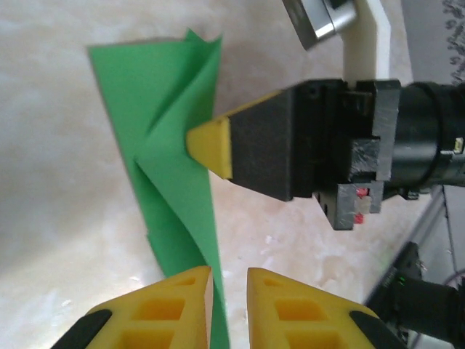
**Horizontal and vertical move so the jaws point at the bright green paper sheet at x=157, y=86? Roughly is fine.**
Left by 4 centimetres, up by 5 centimetres

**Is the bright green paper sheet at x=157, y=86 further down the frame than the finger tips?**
No

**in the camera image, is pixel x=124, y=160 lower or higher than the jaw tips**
Higher

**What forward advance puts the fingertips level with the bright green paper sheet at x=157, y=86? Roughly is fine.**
Around 10 centimetres

